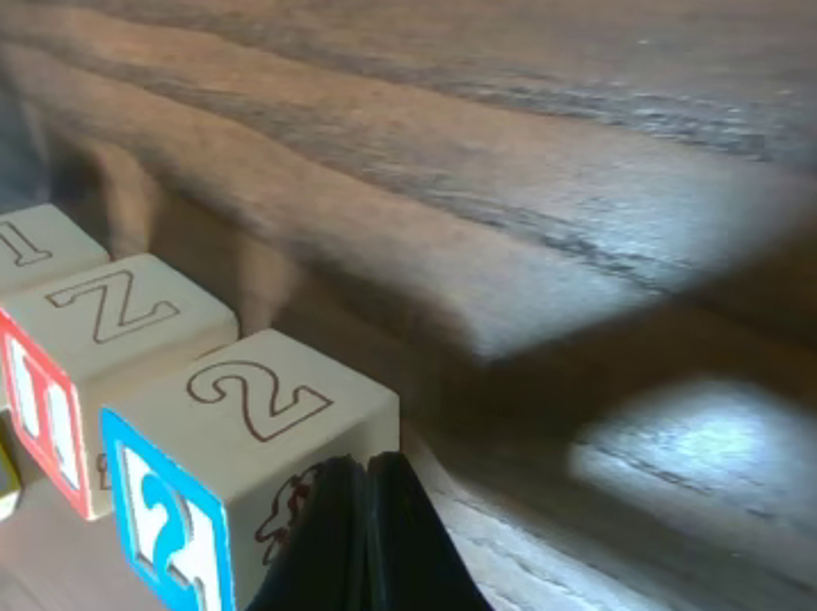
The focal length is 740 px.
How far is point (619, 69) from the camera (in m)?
0.067
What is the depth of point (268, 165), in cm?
10.9
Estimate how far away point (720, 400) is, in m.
0.069
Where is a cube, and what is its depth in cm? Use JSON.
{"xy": [222, 434], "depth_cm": 9.4}
